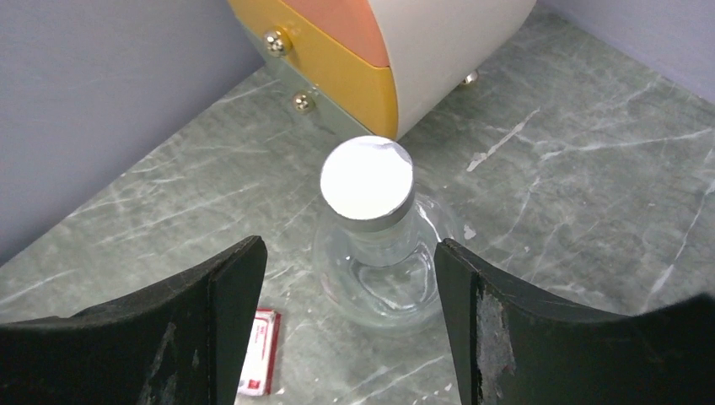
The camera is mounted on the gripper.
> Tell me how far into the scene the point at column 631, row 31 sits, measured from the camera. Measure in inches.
15.0 inches.
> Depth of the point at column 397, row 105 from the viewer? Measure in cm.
24.3 centimeters.
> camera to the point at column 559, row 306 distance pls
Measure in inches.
3.0 inches.
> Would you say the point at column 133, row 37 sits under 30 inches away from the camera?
Yes.
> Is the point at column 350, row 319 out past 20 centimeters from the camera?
Yes.
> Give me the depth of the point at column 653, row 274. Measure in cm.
31.3 centimeters.
